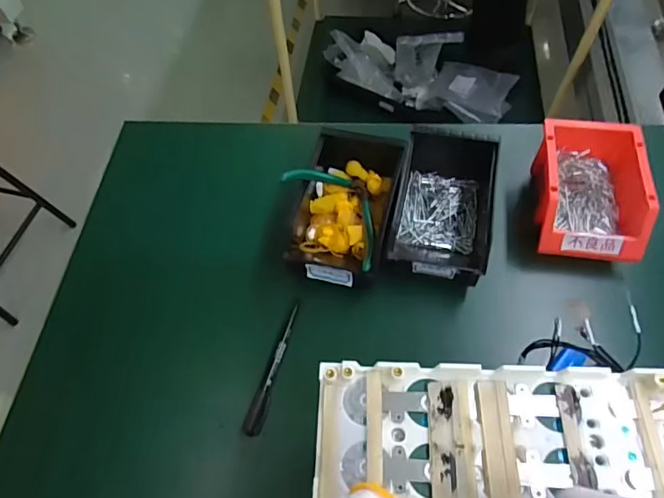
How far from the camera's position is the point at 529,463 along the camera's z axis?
0.978 feet

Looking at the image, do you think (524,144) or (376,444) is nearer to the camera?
(376,444)

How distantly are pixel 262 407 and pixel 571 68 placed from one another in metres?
1.376

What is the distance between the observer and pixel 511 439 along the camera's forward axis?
304 millimetres

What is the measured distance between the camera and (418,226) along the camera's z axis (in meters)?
0.575

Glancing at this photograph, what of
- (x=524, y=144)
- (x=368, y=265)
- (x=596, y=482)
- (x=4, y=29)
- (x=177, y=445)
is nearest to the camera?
(x=596, y=482)

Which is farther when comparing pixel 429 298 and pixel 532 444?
pixel 429 298

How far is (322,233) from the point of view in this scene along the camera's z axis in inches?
21.51

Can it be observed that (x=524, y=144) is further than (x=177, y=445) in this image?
Yes

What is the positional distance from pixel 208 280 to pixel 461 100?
3.908 ft

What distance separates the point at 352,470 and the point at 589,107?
1356mm

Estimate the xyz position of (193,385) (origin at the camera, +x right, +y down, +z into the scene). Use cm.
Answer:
(-17.2, 16.9, 58.1)

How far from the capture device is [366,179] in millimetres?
579

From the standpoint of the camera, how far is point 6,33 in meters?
2.169

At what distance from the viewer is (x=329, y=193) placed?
57.2 cm

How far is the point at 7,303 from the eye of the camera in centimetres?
140.7

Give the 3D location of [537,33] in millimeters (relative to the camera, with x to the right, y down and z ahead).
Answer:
(853, -893, 1940)

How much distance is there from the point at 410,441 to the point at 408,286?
246 mm

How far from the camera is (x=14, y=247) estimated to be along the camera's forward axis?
142.1 centimetres

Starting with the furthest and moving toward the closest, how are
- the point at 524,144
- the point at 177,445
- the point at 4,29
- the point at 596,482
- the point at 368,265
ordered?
1. the point at 4,29
2. the point at 524,144
3. the point at 177,445
4. the point at 368,265
5. the point at 596,482

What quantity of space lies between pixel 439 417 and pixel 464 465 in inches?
1.28

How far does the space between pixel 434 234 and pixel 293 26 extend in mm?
2107

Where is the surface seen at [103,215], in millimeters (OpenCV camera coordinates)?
(-292, -43, 597)
